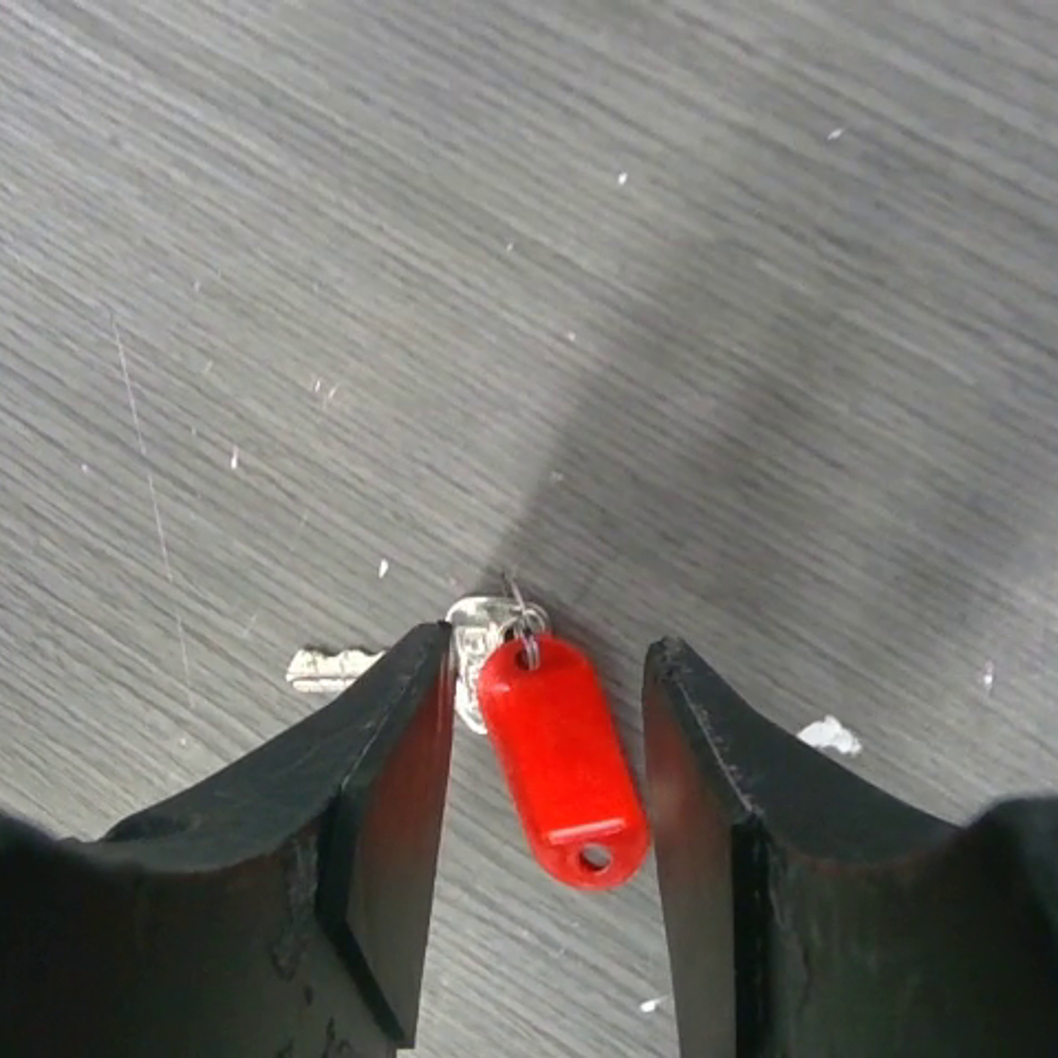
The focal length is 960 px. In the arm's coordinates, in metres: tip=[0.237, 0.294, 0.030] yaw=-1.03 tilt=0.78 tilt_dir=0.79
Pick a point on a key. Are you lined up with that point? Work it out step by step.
Key: pixel (560, 757)
Spot straight below the gripper: (568, 633)
Error right in the image ≈ 0.000 m
Error up in the image ≈ -0.020 m
Image right, in the arm's axes = (cos(yaw), sin(yaw)) = (cos(-1.03), sin(-1.03)) = (0.515, -0.857)
Image up, in the arm's axes = (-sin(yaw), cos(yaw)) = (0.857, 0.515)
Move = error right × image right + error up × image up = 0.000 × (0.515, -0.857) + (-0.020) × (0.857, 0.515) = (-0.017, -0.010) m
New position = tip + move = (0.237, 0.294) + (-0.017, -0.010) = (0.220, 0.284) m
Distance to move = √((-0.017)² + (-0.010)²) = 0.01972 m
Lined up (within 0.02 m)? 0.01972 < 0.02, so yes
